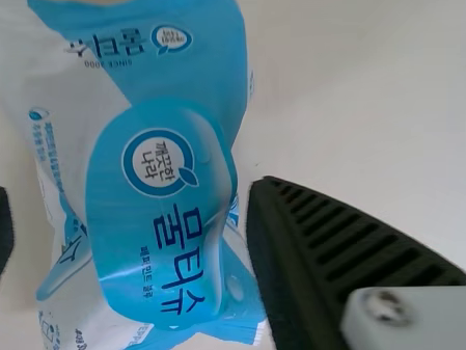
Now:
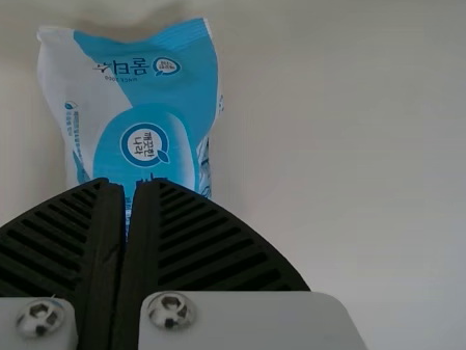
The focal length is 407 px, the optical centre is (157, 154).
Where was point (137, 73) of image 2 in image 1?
[130, 52]
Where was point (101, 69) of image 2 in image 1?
[76, 50]
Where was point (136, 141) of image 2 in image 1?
[145, 159]
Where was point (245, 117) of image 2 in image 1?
[271, 94]
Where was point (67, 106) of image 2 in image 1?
[34, 115]
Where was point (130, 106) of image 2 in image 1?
[128, 105]
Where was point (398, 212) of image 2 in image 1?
[453, 188]
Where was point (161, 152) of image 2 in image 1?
[184, 170]
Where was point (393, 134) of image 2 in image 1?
[449, 95]
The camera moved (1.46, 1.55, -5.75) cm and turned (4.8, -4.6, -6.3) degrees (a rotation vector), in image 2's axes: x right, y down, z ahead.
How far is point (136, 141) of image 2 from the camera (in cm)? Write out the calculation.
In image 1: (145, 159)
Lens distortion: small
Without the rotation = (145, 159) rotated by (-4.8, 4.6, 6.3) degrees = (175, 194)
Disparity in y = 194 - 141 = 53 px
Pixels from centre = 194 - 154 = 40 px
Depth = (focal length · move down - pixels from centre · move ahead) / disparity = (407 · 1.55 - 40 · (-5.75)) / 53 = (630.85 - (-230)) / 53 = 860.85 / 53 = 16.2 cm
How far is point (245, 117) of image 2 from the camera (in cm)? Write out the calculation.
In image 1: (271, 94)
Lens distortion: small
Without the rotation = (271, 94) rotated by (-4.8, 4.6, 6.3) degrees = (310, 142)
Disparity in x = 310 - 245 = 65 px
Pixels from centre = 310 - 157 = 153 px
Depth = (focal length · move right - pixels from centre · move ahead) / disparity = (407 · 1.46 - 153 · (-5.75)) / 65 = (594.22 - (-879.75)) / 65 = 1473.97 / 65 = 22.7 cm
